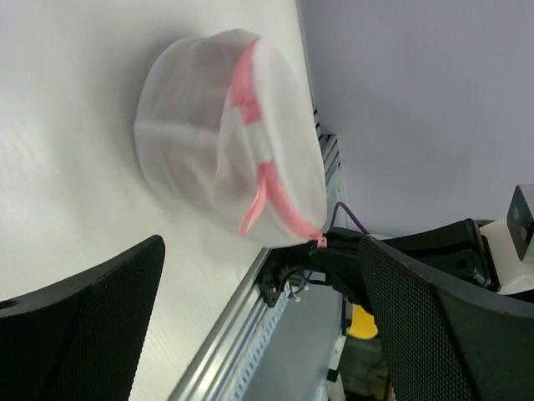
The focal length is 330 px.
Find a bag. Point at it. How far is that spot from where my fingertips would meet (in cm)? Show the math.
Where the fingertips would meet: at (260, 242), depth ≈ 14.9 cm
Bag: at (225, 127), depth ≈ 20.3 cm
Ahead = object depth − fingertip depth = 20.3 − 14.9 = 5.4 cm
Right of the fingertips ≈ -2.3 cm
Down from the fingertips ≈ -6.5 cm
Distance = √(ahead² + right² + down²) = √(5.4² + (-2.3)² + (-6.5)²) = 8.8 cm
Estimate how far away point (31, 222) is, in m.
0.198
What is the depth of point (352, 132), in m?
0.700
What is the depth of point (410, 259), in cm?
11.3
